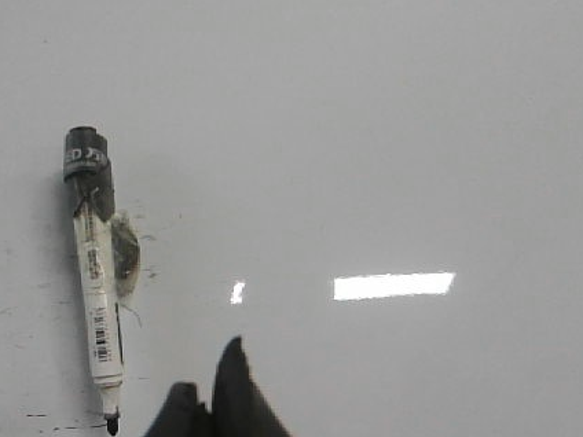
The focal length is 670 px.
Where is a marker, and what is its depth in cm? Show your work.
Location: (95, 286)
Edge pixels: (82, 126), (116, 434)
Size in pixels = sqrt((116 - 82)^2 + (434 - 126)^2) = 310 px
Physical size: about 13.7 cm
Depth = focal length * physical size / size in pixels = 670 * 13.7 / 310 = 29.6 cm
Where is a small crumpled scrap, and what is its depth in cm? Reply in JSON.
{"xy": [127, 259], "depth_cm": 31.2}
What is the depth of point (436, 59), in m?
0.343
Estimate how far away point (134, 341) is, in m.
0.321
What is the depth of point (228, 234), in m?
0.329
